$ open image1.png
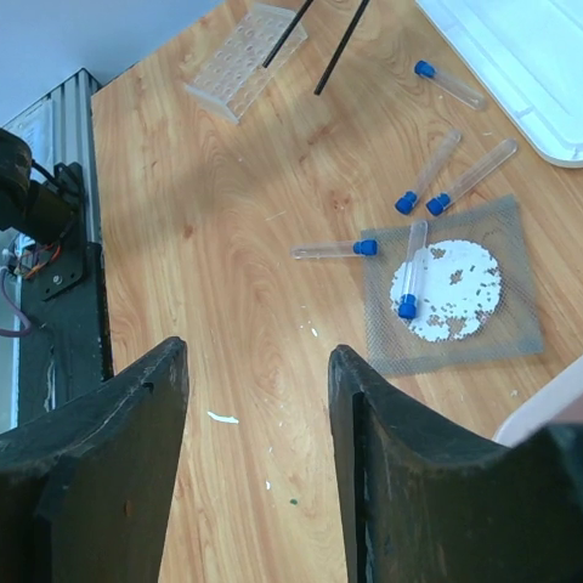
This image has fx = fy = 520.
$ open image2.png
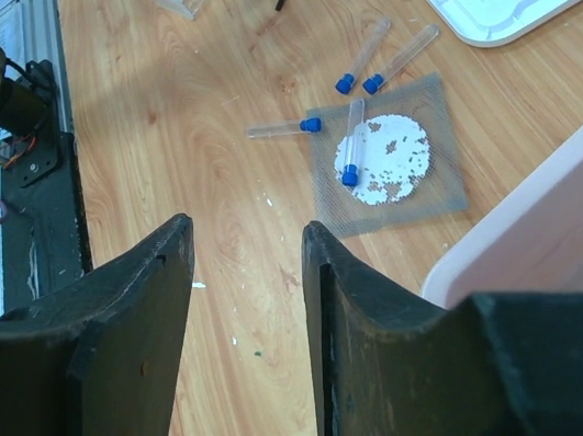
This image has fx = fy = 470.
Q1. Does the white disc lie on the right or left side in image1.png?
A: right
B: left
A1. A: right

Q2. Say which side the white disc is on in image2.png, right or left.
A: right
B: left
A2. A: right

